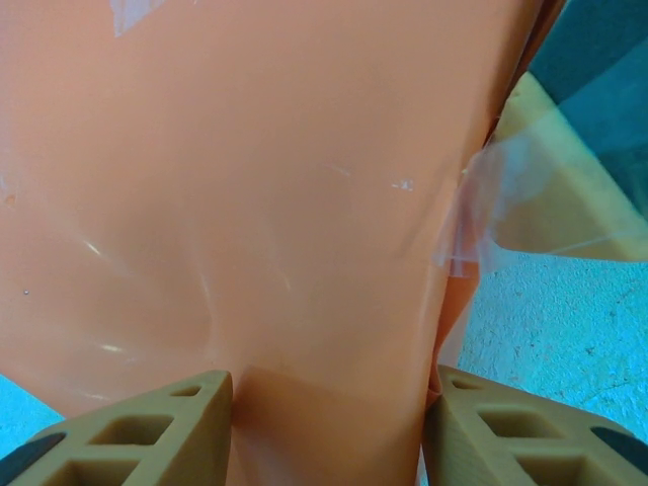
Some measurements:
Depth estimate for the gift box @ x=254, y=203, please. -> 9.5 centimeters
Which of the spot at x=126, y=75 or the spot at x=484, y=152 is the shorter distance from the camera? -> The spot at x=484, y=152
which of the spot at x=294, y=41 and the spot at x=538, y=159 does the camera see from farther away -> The spot at x=294, y=41
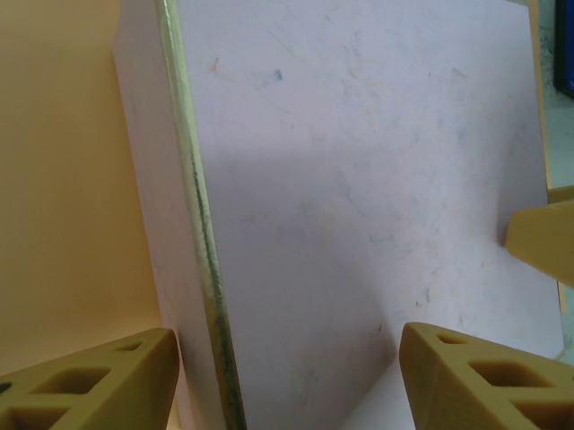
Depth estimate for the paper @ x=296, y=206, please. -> 7.9 centimeters
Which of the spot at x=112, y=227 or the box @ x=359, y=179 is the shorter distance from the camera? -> The box @ x=359, y=179
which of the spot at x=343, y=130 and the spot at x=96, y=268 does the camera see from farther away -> The spot at x=96, y=268
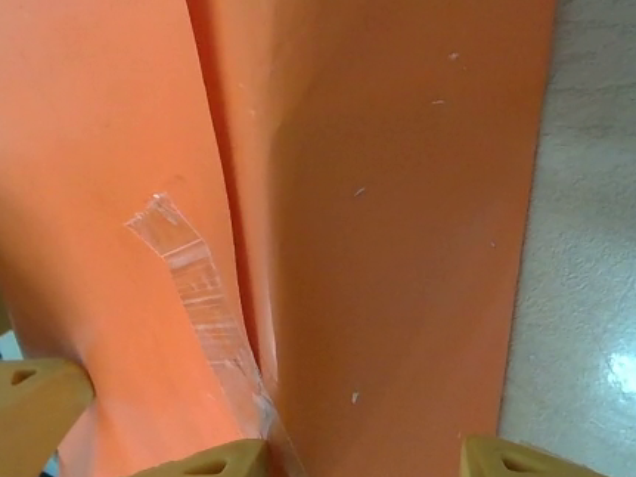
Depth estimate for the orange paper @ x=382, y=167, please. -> 8.7 centimeters
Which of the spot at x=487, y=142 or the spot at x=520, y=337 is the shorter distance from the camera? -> The spot at x=487, y=142
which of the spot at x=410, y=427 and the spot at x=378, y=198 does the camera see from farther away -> The spot at x=410, y=427
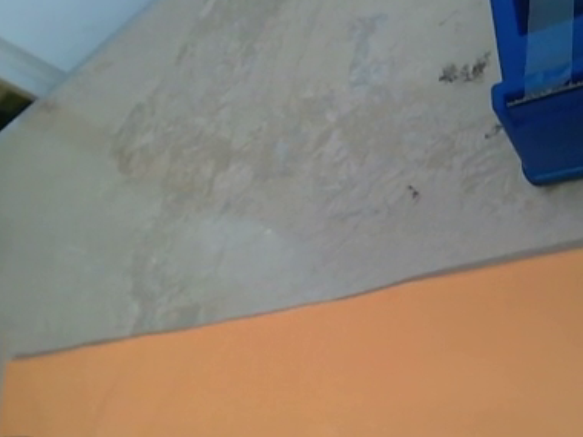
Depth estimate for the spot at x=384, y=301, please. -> 32.1 centimeters
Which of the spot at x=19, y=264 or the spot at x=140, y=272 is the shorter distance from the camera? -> The spot at x=140, y=272
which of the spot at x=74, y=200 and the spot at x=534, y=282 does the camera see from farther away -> The spot at x=74, y=200
